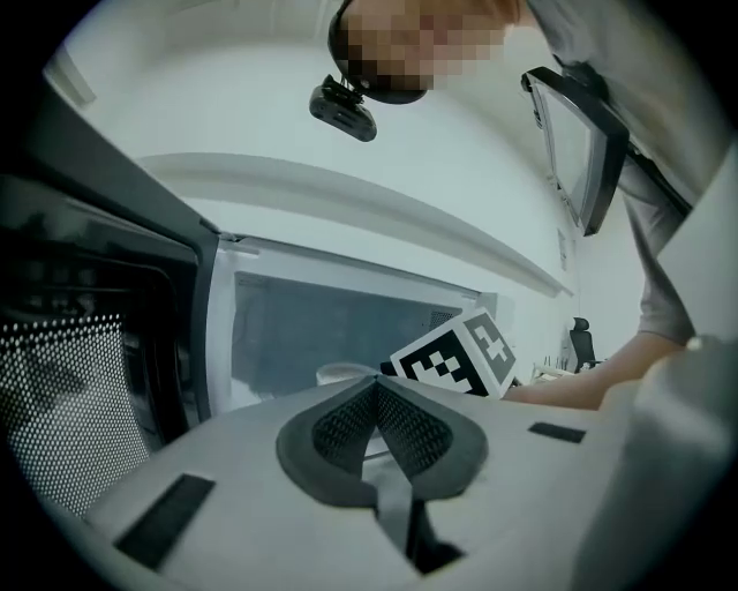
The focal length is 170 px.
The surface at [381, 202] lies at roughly 76 cm from the camera.
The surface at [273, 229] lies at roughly 64 cm from the camera.
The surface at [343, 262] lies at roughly 15 cm from the camera.
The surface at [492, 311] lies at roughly 23 cm from the camera.
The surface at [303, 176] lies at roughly 61 cm from the camera.
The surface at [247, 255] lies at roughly 12 cm from the camera.
